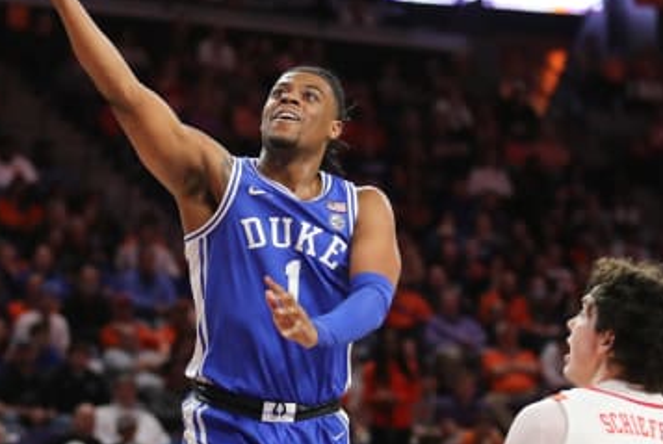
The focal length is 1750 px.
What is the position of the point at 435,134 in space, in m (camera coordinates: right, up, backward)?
(1.22, 1.02, -20.46)

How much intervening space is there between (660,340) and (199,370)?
1625mm

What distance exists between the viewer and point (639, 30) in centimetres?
2503

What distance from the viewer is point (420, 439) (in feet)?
46.5

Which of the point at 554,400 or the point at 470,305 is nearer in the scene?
the point at 554,400

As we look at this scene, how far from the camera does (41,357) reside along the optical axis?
13.9m

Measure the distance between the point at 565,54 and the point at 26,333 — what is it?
39.7 feet

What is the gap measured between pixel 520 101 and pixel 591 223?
2.77 meters

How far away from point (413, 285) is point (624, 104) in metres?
7.10

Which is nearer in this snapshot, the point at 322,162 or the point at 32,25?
the point at 322,162

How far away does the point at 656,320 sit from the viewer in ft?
13.8

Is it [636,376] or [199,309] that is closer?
[636,376]

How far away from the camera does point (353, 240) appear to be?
18.0 feet

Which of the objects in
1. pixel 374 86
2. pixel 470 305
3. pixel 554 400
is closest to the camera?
pixel 554 400

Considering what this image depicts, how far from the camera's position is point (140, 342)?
14644 millimetres

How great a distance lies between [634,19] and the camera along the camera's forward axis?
82.1 feet

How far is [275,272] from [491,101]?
16.7m

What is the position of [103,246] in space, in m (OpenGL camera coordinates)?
(-2.13, -0.22, -16.24)

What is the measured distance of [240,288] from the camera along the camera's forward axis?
5.28 metres

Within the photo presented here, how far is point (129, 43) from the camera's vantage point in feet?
65.9

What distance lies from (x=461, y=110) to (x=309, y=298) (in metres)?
15.8

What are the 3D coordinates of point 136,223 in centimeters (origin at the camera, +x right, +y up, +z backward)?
(-188, -2, -1685)

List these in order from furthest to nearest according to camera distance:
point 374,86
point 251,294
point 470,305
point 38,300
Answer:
point 374,86 > point 470,305 > point 38,300 > point 251,294
